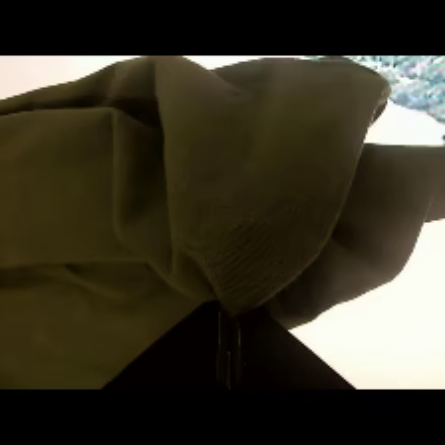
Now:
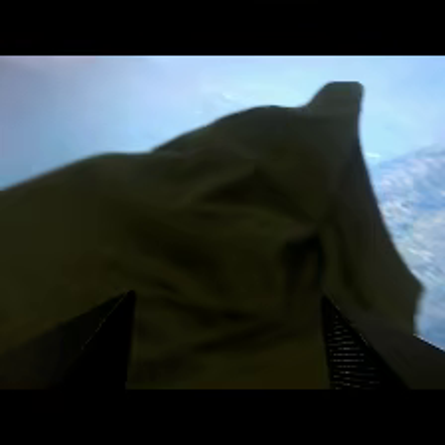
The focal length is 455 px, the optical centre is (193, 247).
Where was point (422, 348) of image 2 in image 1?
on the gripper
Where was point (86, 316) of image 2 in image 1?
on the gripper
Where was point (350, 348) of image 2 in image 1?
on the gripper
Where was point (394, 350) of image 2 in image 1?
on the gripper
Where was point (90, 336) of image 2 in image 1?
on the gripper
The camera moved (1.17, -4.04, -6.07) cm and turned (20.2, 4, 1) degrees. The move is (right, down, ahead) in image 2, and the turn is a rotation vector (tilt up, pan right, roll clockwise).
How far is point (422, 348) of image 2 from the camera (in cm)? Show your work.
Match in image 1: it moves with the camera, so can't triangulate
Depth ~ 12.3 cm
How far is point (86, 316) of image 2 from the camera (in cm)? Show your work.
Match in image 1: it moves with the camera, so can't triangulate
Depth ~ 14.8 cm
